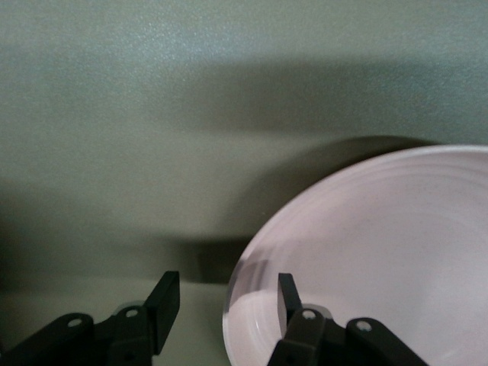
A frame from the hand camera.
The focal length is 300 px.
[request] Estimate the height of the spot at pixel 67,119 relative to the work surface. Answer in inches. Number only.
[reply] 0.0
